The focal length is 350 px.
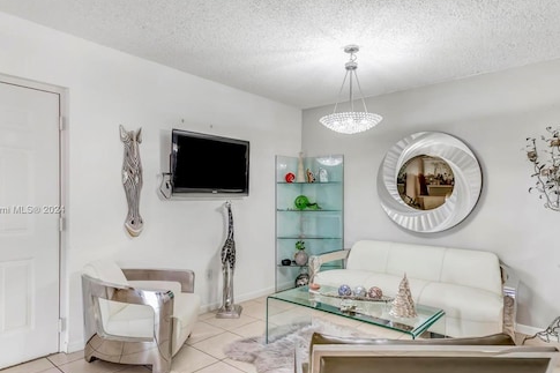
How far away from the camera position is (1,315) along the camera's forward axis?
8.37ft

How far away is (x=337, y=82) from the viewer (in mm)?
3922

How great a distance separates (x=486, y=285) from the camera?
3189 millimetres

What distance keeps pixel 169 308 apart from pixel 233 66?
7.53 feet

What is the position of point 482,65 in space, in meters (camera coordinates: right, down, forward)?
(1.91, -1.13, 3.37)

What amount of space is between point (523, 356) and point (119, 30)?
3154 millimetres

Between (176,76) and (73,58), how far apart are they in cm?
94

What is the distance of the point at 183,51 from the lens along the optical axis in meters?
3.17

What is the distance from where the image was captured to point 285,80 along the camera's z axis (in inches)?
152

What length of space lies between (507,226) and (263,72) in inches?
112

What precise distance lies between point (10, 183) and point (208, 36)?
1.84m

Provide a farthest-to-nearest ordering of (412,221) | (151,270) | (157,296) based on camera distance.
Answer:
1. (412,221)
2. (151,270)
3. (157,296)

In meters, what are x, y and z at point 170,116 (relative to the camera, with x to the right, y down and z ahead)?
(-1.09, -0.69, 3.58)

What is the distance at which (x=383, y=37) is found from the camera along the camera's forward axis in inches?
112

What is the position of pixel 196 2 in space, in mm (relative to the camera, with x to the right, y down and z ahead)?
(-543, -1197, 2412)

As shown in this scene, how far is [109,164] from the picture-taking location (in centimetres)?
310

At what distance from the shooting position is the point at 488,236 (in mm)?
3456

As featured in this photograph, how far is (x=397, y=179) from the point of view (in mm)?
4060

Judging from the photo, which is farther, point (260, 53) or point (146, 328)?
point (260, 53)

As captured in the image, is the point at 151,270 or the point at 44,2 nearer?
the point at 44,2

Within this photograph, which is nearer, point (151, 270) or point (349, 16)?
point (349, 16)

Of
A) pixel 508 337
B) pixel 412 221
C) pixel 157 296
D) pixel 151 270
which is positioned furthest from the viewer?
pixel 412 221

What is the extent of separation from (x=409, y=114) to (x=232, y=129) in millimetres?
2046
